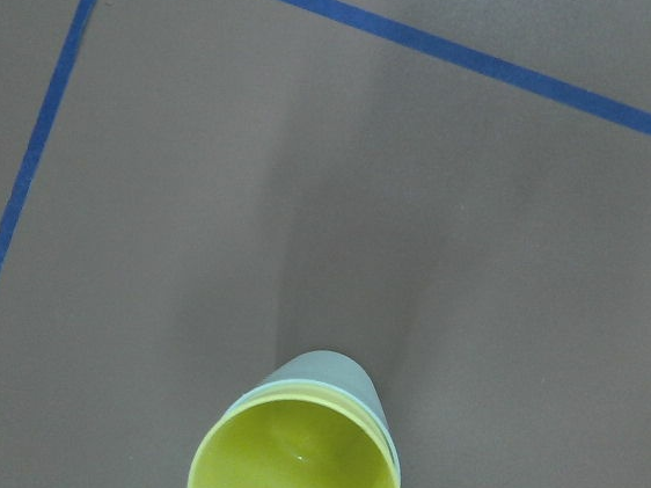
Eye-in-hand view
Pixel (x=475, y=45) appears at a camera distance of 272 mm.
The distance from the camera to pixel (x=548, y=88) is 270 mm.
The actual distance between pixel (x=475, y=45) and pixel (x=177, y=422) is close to 258 mm.
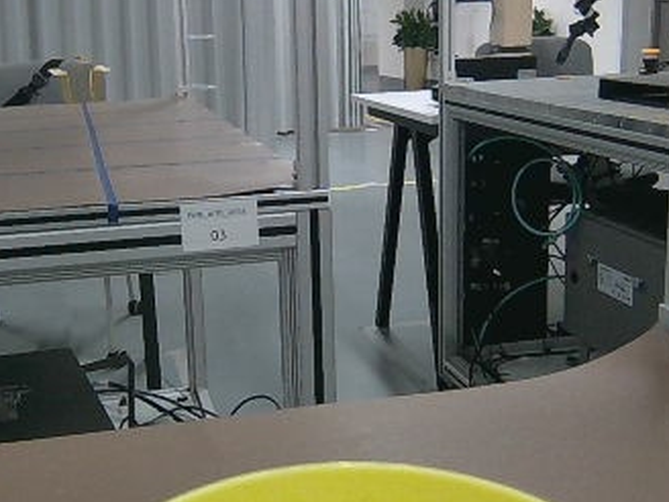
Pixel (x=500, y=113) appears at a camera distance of 1991 mm.
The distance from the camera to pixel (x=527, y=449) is 351 mm.
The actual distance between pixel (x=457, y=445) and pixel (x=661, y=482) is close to 70 mm.
